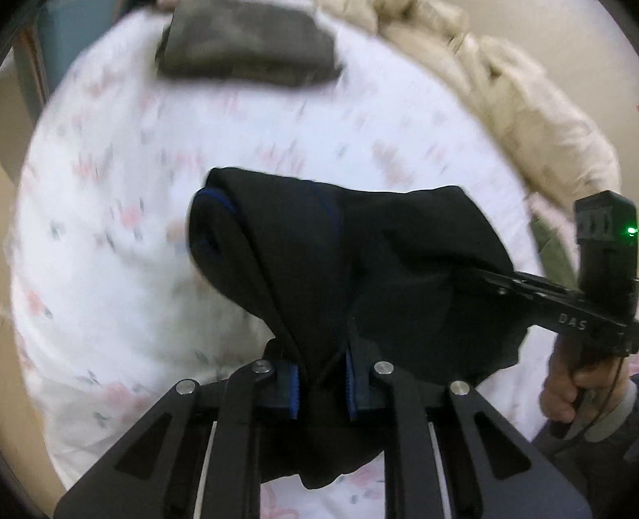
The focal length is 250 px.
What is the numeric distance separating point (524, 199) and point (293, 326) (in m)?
0.67

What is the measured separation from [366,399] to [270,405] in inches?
1.15

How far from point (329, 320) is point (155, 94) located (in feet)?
1.03

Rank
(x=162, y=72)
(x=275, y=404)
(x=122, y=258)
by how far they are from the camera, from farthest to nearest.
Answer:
1. (x=162, y=72)
2. (x=122, y=258)
3. (x=275, y=404)

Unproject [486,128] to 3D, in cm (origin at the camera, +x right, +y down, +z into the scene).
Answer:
(48.3, -37.8, 53.3)

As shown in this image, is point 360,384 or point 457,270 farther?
point 457,270

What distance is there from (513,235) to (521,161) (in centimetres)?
32.9

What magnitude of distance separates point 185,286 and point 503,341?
0.900ft

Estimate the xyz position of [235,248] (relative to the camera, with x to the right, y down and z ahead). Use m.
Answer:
(-0.036, -0.005, 0.104)

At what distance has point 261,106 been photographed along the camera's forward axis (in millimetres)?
251

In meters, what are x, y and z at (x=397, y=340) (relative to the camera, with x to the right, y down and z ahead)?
(0.053, 0.055, 0.158)

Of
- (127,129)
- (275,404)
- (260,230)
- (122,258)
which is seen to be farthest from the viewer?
(127,129)

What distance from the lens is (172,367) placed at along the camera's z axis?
132 mm

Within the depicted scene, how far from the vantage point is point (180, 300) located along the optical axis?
15.2 cm

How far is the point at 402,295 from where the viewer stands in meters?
0.17

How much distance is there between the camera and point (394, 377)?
0.07 m

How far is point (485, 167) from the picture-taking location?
40.5 centimetres

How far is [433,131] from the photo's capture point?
1.221 feet

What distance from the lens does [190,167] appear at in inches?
7.53

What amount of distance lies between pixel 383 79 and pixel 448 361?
1.614ft

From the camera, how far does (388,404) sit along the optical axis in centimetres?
6.4

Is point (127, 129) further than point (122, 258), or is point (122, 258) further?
point (127, 129)

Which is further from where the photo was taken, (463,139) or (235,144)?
(463,139)
